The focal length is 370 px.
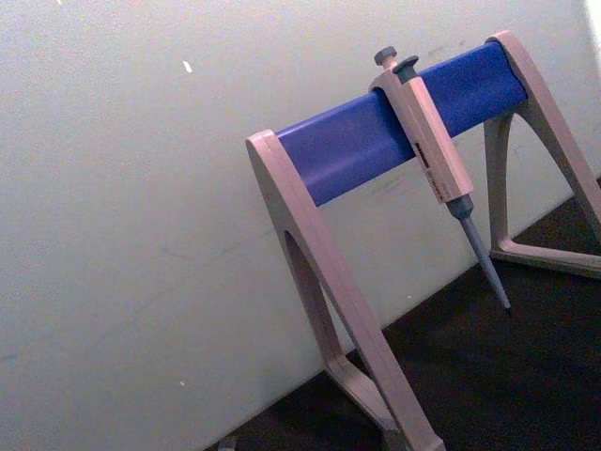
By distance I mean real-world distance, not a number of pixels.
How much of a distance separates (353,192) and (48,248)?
0.295 meters

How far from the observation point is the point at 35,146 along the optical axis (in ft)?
1.004

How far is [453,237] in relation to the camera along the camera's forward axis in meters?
0.452

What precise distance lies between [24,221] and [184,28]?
21.7cm

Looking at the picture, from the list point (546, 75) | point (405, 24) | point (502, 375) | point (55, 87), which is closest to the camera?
point (502, 375)

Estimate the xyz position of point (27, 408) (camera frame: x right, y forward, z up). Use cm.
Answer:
(-25.1, 33.6, -17.2)

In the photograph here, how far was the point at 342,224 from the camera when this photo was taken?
40.2 centimetres

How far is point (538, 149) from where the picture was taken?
0.469 metres

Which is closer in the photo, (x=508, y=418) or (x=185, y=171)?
(x=508, y=418)

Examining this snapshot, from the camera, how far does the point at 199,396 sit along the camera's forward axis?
387mm

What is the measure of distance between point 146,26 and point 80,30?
0.172ft

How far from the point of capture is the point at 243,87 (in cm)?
35.3

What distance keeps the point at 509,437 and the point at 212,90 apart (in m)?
0.343

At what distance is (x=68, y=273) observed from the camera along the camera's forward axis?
330 mm

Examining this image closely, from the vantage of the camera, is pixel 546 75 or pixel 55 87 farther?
pixel 546 75

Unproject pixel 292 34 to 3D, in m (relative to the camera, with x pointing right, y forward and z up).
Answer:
(-0.009, 0.360, 0.181)

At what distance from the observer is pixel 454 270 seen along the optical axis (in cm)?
45.4

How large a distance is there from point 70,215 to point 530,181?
0.519 metres

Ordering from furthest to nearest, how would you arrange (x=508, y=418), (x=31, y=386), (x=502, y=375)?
(x=31, y=386), (x=502, y=375), (x=508, y=418)

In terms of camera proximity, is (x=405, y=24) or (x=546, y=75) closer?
(x=405, y=24)

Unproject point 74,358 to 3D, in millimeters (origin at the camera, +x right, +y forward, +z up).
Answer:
(-213, 342, -129)

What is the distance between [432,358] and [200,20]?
35.1 centimetres

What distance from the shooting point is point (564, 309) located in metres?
0.272
